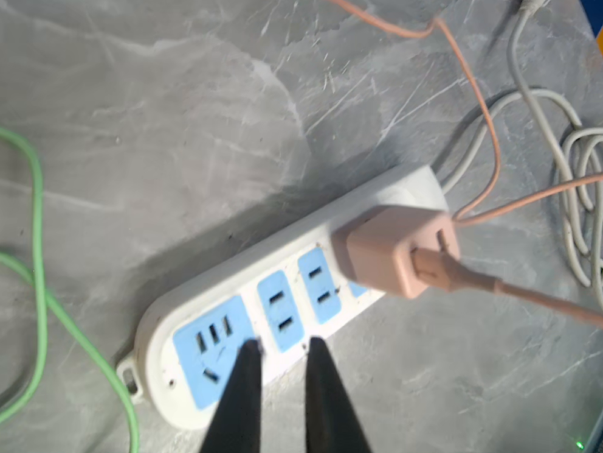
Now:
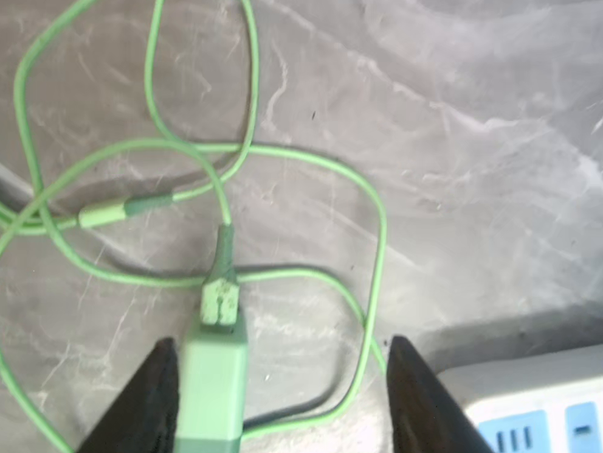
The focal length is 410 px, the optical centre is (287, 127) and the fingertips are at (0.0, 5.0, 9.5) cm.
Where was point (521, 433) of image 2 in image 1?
[220, 324]
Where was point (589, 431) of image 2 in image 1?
[282, 296]
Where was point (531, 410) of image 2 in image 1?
[226, 299]
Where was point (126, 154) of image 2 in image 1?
out of view
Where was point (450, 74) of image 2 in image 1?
[103, 1]
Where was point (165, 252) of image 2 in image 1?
out of view
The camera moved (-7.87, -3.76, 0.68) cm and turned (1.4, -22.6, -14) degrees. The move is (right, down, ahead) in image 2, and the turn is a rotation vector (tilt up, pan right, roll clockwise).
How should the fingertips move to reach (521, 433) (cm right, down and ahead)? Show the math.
Match in image 1: (220, 324)
Lens distortion: small
Without the rotation = (220, 324) rotated by (-1.4, 22.6, 14) degrees = (335, 332)
Disparity in x = 335 - 521 = -186 px
Pixels from centre = 335 - 287 = 48 px
Depth = (focal length * move right - pixels from centre * move ahead) / disparity = (410 * (-7.87) - 48 * 0.68) / (-186) = (-3226.7 - 32.64) / (-186) = -3259.34 / (-186) = 17.5 cm
Right of the camera: about 10.0 cm
Down from the camera: about 12.2 cm
Offset = (right, down, depth) - fingertips = (10.0, 12.2, 17.5) - (0.0, 5.0, 9.5) = (10.0, 7.2, 8.0) cm
If I closed now, would that point be between the fingertips? no
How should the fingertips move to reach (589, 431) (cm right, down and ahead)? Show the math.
Match in image 1: (282, 296)
Lens distortion: small
Without the rotation = (282, 296) rotated by (-1.4, 22.6, 14) degrees = (404, 332)
Disparity in x = 404 - 589 = -185 px
Pixels from centre = 404 - 287 = 117 px
Depth = (focal length * move right - pixels from centre * move ahead) / disparity = (410 * (-7.87) - 117 * 0.68) / (-185) = (-3226.7 - 79.56) / (-185) = -3306.26 / (-185) = 17.9 cm
Right of the camera: about 13.3 cm
Down from the camera: about 12.4 cm
Offset = (right, down, depth) - fingertips = (13.3, 12.4, 17.9) - (0.0, 5.0, 9.5) = (13.3, 7.4, 8.4) cm
If I closed now, would that point be between the fingertips? no
